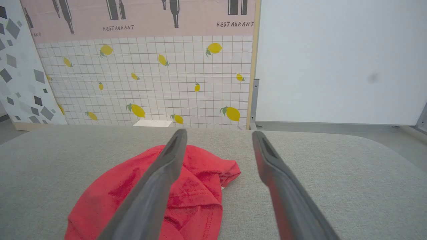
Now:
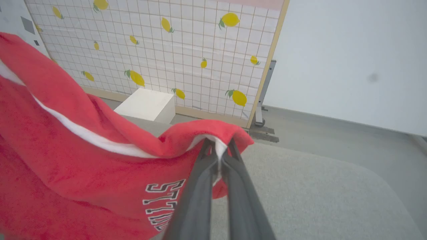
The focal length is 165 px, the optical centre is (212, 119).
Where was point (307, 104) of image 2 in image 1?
[296, 113]
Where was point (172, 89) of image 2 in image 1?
[171, 115]
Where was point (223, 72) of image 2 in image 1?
[215, 92]
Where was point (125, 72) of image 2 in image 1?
[127, 106]
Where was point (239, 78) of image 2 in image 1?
[230, 95]
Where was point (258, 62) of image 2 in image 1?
[243, 79]
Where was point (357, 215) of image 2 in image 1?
[355, 159]
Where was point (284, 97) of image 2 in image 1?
[274, 110]
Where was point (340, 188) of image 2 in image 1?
[335, 144]
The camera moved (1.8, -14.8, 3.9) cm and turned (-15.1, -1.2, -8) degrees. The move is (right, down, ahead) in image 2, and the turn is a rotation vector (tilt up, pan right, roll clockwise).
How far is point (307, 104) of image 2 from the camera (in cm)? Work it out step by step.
Same point in image 1: (296, 113)
Lens distortion: small
With the camera's turn undone = (296, 113) rotated by (15.1, 1.2, 8) degrees = (307, 81)
Shift in y = 81 − 104 = -23 px
Pixels from centre = 81 − 119 = -38 px
Depth = (focal length × move down − pixels from centre × move ahead) ÷ shift = (165 × (-14.8) − (-38) × 3.9) ÷ (-23) = (-2442 − (-148.2)) ÷ (-23) = -2293.8 ÷ (-23) = 99.7 cm
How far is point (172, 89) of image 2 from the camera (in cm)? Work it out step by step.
Same point in image 1: (171, 115)
Lens distortion: small
With the camera's turn undone = (171, 115) rotated by (15.1, 1.2, 8) degrees = (177, 65)
Shift in y = 65 − 89 = -24 px
Pixels from centre = 65 − 119 = -54 px
Depth = (focal length × move down − pixels from centre × move ahead) ÷ shift = (165 × (-14.8) − (-54) × 3.9) ÷ (-24) = (-2442 − (-210.6)) ÷ (-24) = -2231.4 ÷ (-24) = 93.0 cm
